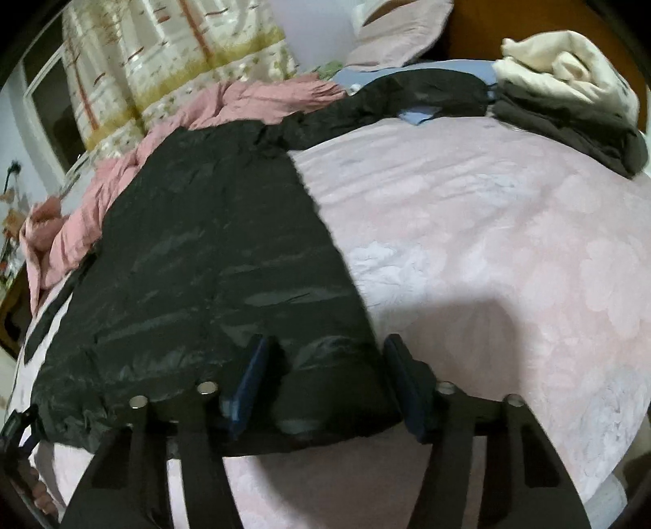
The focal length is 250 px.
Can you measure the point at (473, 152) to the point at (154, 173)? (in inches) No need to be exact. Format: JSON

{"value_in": 26}

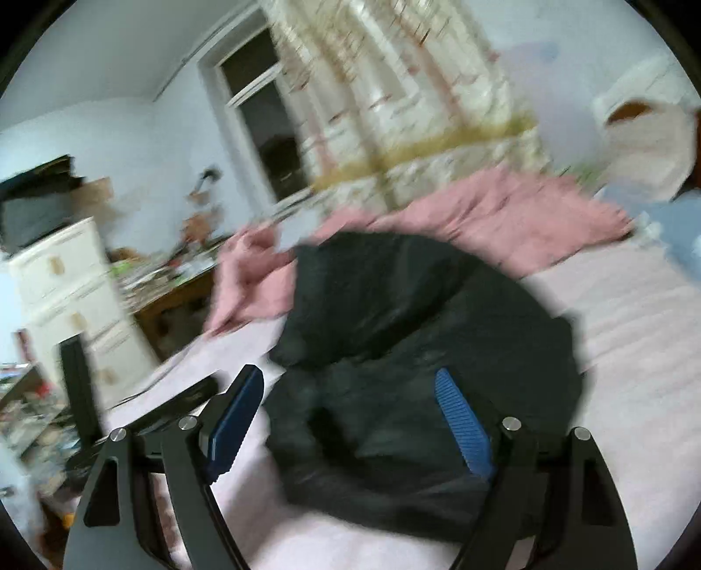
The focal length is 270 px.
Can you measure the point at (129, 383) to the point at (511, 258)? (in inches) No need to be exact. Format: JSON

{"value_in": 68}

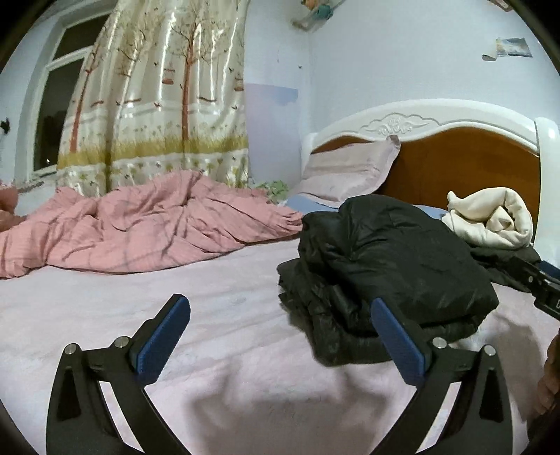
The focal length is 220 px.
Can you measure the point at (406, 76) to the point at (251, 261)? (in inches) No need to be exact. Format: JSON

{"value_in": 40}

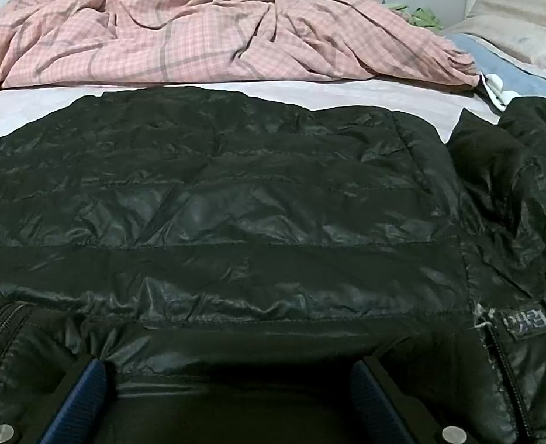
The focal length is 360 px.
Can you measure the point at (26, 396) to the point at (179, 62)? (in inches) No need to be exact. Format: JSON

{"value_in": 17}

